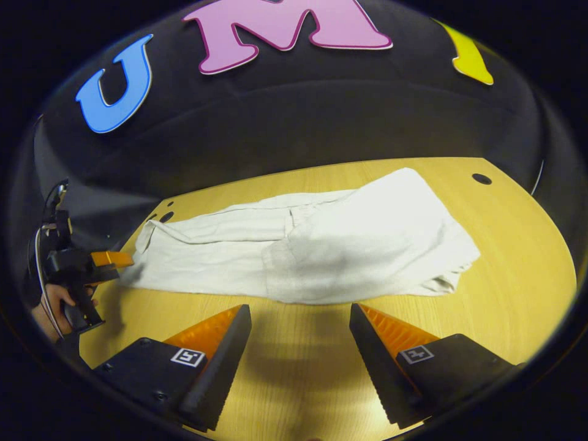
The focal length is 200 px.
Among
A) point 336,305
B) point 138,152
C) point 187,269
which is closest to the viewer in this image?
point 336,305

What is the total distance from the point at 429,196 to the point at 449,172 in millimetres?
200

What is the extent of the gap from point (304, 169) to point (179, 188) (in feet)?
1.349

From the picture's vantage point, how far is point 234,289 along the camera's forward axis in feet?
0.800

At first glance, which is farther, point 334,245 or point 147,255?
point 147,255

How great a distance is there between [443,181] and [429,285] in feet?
0.913

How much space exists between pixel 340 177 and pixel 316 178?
54mm

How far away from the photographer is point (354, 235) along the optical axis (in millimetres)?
227

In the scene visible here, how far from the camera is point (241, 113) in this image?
356 mm

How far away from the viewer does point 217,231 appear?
0.354 meters

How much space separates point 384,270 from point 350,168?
0.328 m

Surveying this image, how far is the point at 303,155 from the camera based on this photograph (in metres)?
0.452

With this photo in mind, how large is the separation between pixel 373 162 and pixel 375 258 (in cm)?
33.9

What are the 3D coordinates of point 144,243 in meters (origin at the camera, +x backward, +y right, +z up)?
(-0.403, -0.393, -0.065)

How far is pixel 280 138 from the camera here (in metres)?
0.412

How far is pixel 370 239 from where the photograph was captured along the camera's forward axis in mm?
216

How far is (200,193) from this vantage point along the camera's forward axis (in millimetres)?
546

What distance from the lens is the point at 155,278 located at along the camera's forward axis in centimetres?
29.3

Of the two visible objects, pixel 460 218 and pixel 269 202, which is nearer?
pixel 460 218

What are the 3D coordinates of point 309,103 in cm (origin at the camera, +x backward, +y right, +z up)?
(-33.2, 2.9, 27.1)

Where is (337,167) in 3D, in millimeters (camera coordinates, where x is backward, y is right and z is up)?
(-454, 105, 147)

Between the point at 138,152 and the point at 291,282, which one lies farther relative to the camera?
the point at 138,152

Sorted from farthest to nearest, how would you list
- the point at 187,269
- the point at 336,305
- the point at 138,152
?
the point at 138,152 > the point at 187,269 > the point at 336,305
